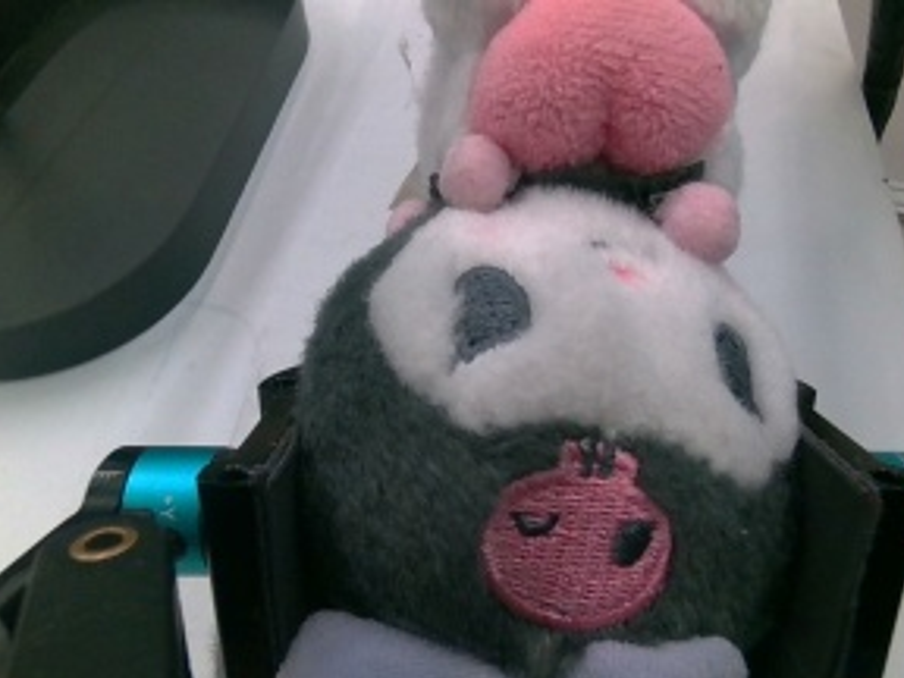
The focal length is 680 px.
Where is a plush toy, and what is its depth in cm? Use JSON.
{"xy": [547, 415], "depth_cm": 5.7}
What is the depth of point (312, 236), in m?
0.299
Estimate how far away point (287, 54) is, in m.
0.342
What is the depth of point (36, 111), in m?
0.339
